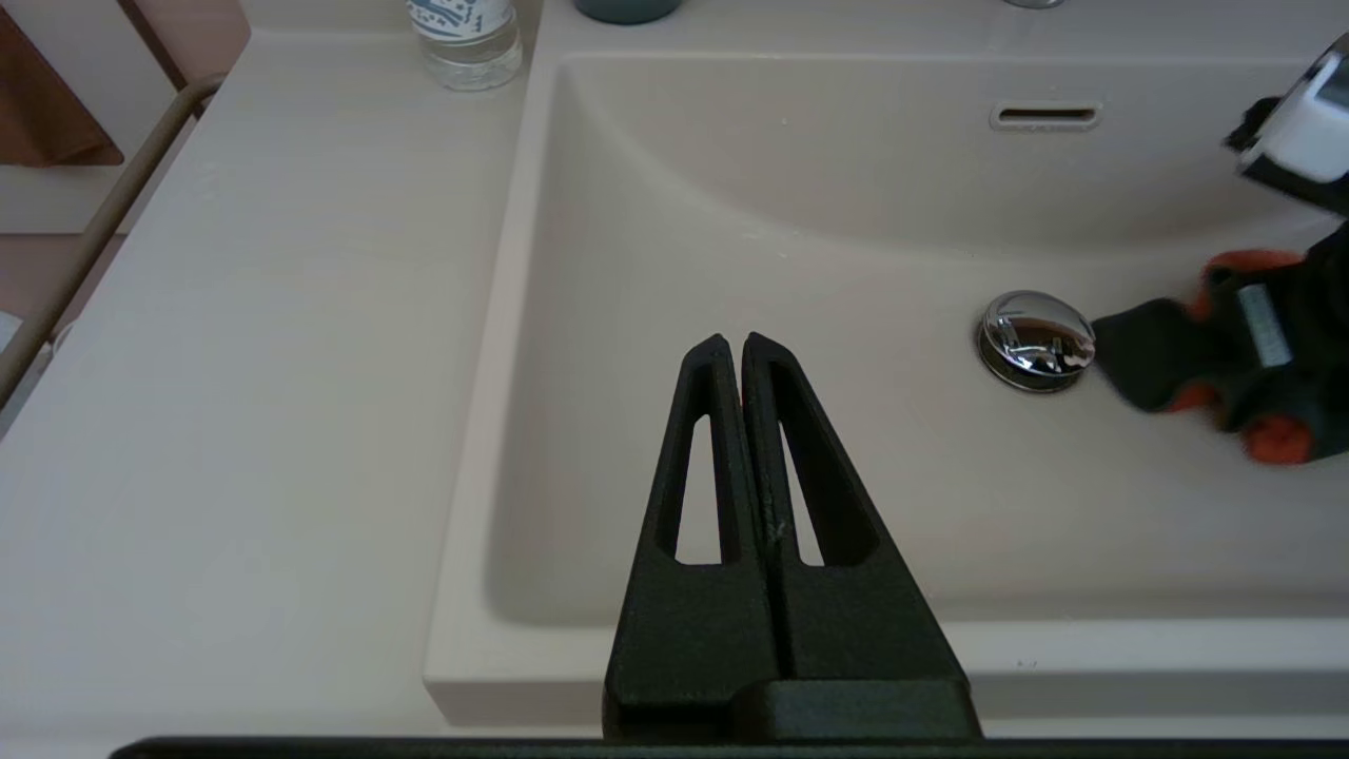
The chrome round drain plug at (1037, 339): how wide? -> 7.0 centimetres
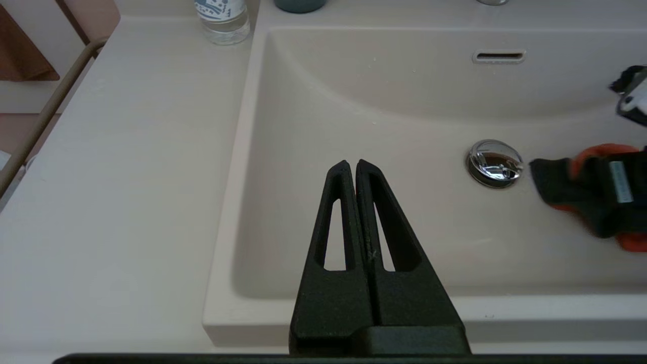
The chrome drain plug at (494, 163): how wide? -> 7.1 centimetres
